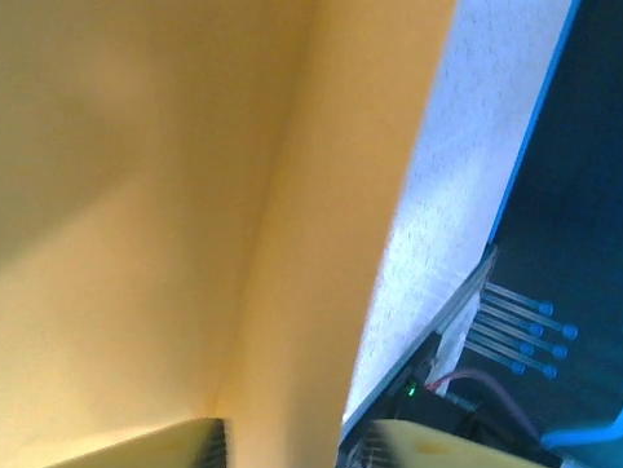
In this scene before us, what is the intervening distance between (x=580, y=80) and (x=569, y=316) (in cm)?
29.9

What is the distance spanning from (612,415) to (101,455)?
2.601ft

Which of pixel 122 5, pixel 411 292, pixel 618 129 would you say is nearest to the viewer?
pixel 122 5

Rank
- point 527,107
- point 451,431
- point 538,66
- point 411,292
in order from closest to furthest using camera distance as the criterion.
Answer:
1. point 411,292
2. point 451,431
3. point 538,66
4. point 527,107

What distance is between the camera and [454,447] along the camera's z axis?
7.6cm

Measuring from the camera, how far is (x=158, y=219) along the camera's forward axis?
13.4 centimetres

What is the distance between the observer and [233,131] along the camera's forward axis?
14.5 cm

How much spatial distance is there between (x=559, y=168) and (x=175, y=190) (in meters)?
0.585

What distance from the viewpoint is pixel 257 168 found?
0.530 feet

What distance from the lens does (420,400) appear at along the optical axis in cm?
45.8

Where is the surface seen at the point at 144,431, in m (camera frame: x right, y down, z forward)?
(-0.056, 0.066, 0.163)

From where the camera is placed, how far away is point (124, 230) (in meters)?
0.125

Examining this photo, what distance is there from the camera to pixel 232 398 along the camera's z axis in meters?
0.180

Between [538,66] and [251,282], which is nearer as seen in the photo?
[251,282]

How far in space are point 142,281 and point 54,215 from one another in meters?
0.036

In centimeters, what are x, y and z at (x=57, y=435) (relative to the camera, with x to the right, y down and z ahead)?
(-6.9, 5.5, 13.0)

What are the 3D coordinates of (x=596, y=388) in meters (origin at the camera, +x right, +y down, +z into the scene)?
(0.390, 0.212, 0.690)

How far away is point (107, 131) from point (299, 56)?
0.069 m

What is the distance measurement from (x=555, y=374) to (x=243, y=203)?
2.276ft

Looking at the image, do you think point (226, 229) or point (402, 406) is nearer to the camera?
point (226, 229)

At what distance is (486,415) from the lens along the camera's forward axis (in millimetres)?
430

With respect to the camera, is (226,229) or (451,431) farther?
(451,431)

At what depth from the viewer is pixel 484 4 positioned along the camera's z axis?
0.932ft
